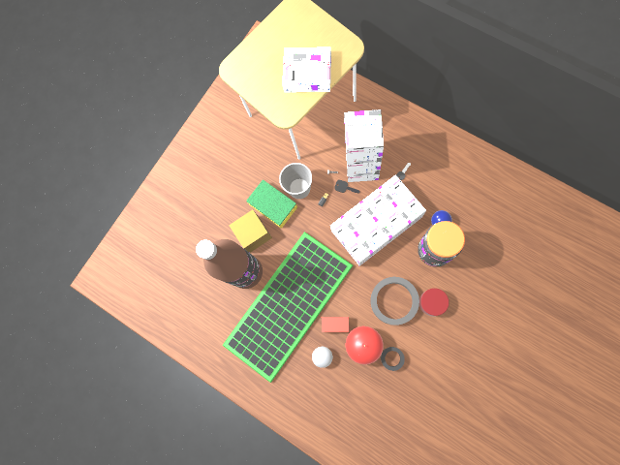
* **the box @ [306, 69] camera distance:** 89.6cm
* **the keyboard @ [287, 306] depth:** 104.0cm
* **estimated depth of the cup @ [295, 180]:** 110.6cm
